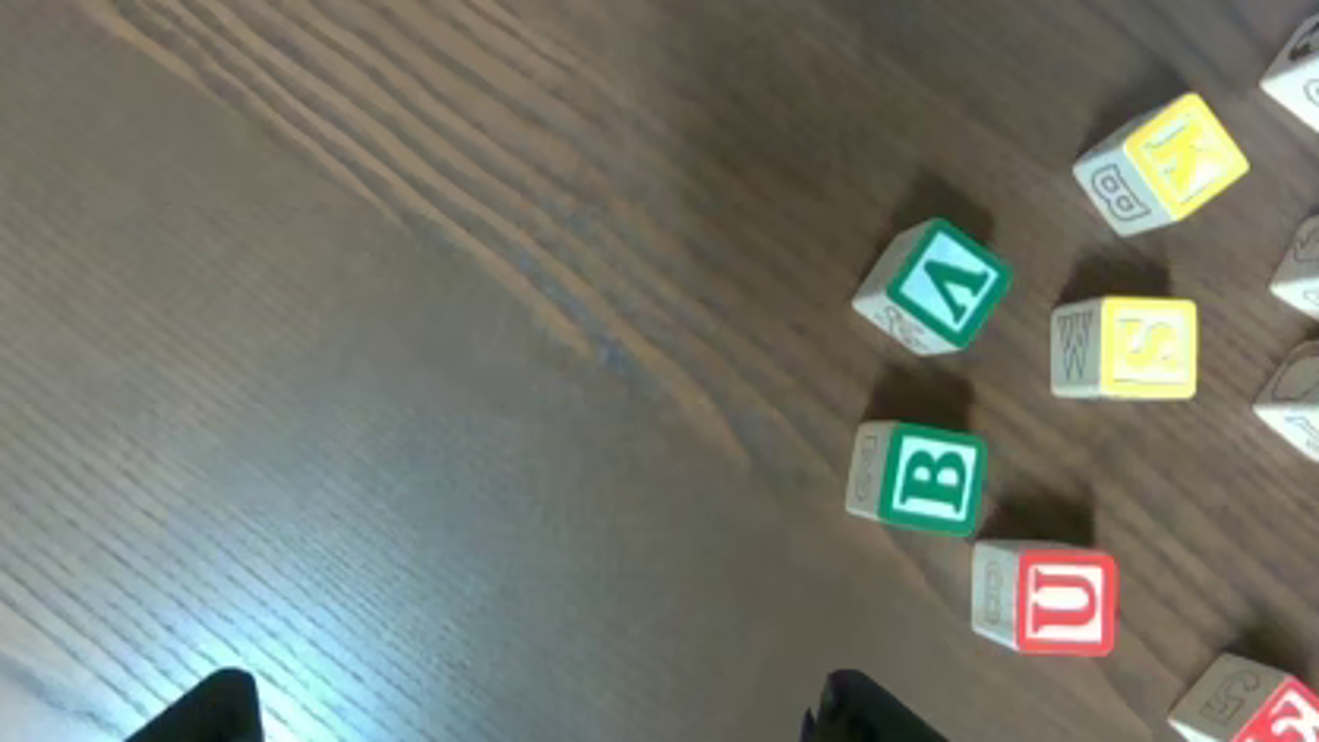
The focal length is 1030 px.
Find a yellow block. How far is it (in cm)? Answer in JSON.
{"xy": [1184, 149], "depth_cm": 31.3}
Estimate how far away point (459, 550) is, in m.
0.333
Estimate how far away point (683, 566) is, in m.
0.334
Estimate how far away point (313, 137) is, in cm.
33.9
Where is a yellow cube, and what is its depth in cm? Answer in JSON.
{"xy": [1128, 339], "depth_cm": 31.0}
